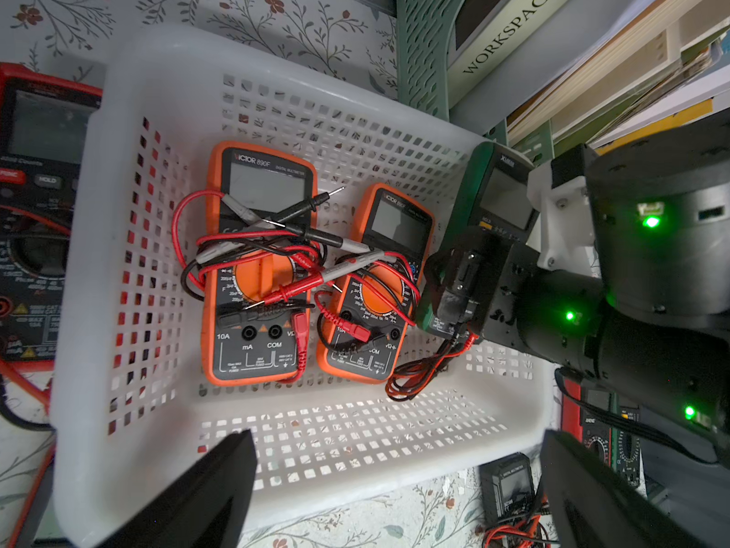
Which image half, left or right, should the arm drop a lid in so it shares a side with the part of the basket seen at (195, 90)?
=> Left
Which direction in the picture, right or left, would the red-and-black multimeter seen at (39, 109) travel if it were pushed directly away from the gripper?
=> Left
